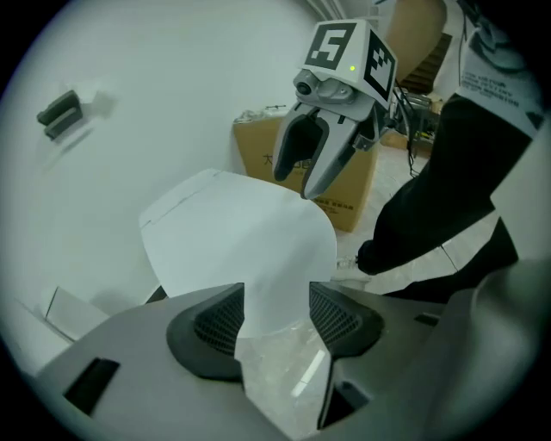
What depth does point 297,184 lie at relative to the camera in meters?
0.76

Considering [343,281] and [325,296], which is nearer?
[325,296]

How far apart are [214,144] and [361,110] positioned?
830 millimetres

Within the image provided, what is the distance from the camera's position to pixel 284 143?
0.16 m

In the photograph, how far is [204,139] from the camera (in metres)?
0.62

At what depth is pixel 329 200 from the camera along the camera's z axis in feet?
2.35

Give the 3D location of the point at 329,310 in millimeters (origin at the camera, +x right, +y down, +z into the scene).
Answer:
(31, 54, 65)

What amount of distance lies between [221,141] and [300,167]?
0.52 metres

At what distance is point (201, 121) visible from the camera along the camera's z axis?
0.56 metres

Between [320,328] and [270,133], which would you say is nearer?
[320,328]

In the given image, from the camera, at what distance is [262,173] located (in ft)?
2.86

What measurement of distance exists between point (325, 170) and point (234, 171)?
87.5 cm

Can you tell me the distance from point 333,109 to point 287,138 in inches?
2.83

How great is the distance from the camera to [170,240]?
0.922ft

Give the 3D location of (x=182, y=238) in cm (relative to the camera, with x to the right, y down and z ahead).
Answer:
(-23.7, 4.7, 28.5)

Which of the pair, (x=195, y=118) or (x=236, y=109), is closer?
(x=195, y=118)

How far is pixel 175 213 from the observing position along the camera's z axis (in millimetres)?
356

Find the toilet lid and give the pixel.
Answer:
(233, 241)
